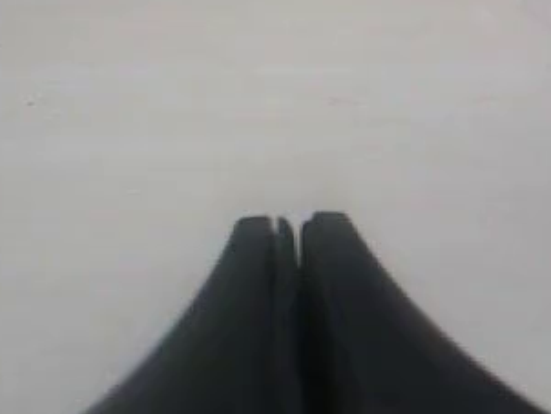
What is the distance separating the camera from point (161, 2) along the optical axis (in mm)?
548

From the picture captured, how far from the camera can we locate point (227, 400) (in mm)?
75

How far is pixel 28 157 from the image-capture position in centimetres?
43.4

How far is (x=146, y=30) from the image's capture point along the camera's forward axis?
0.522 metres

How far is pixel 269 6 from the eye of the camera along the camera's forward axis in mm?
544

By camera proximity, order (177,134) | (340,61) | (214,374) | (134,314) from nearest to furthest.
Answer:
(214,374), (134,314), (177,134), (340,61)

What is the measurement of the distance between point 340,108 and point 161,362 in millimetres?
387

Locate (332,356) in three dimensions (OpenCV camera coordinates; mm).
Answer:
(5, 14, 85)

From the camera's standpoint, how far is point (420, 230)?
1.296ft

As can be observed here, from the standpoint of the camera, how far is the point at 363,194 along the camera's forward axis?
0.413 metres

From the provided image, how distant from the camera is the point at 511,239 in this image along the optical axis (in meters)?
0.391

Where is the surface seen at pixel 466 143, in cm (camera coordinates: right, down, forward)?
(9.4, -3.1, 44.2)

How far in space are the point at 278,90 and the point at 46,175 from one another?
12.9 cm

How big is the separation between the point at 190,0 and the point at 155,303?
0.249 metres

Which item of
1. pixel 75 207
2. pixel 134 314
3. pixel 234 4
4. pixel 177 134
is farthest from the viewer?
pixel 234 4

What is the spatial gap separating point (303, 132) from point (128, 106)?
9.3cm

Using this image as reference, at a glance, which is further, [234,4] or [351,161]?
[234,4]

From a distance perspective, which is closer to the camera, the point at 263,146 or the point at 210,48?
the point at 263,146

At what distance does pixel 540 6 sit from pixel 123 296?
327 mm

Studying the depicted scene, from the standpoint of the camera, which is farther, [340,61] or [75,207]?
[340,61]

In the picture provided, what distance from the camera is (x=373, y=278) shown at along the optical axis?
99 mm

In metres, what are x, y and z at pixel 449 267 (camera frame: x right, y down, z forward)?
(0.072, 0.025, 0.379)

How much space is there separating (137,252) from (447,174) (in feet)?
0.487
